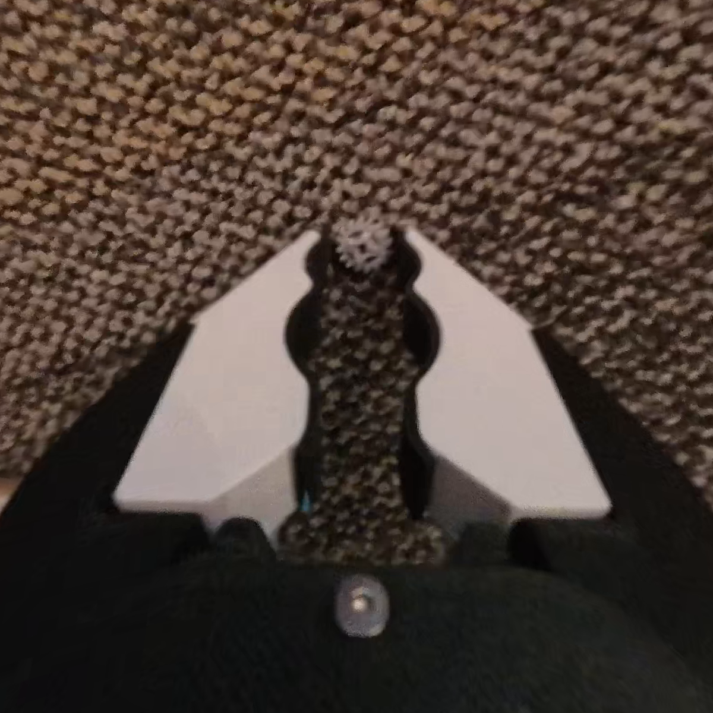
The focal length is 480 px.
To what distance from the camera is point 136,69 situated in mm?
139

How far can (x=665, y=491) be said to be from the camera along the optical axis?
0.068 meters

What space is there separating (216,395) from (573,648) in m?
0.058

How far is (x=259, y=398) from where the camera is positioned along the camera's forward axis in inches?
3.18

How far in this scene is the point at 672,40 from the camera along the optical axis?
117 mm

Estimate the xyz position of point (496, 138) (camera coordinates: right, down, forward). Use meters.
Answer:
(0.043, -0.067, 0.134)

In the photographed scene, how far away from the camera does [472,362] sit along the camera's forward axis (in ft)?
0.284

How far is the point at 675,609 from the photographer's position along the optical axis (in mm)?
58

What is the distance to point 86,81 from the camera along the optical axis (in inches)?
5.58

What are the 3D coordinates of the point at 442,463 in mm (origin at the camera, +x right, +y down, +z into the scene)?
(13, 14, 72)

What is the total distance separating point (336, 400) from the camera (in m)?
0.182

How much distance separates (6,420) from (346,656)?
8.28 inches

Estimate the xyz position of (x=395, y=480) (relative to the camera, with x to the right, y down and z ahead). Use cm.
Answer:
(1.5, 4.5, 19.4)

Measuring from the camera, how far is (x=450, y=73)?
0.420 feet
